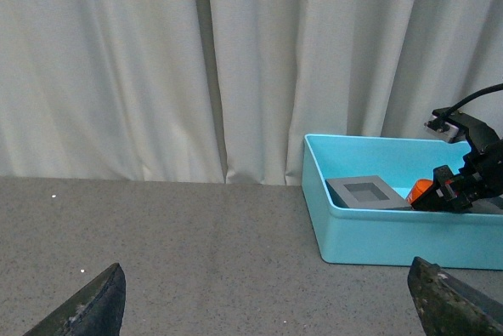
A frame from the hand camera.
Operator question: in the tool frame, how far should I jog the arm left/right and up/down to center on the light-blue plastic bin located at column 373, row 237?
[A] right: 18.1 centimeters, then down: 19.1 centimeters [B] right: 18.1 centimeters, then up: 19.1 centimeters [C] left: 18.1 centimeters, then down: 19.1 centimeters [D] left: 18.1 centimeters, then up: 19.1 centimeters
[A] right: 18.1 centimeters, then down: 19.1 centimeters
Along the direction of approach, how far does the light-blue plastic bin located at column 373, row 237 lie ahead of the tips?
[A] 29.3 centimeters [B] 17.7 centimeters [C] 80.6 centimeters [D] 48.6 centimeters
[A] 29.3 centimeters
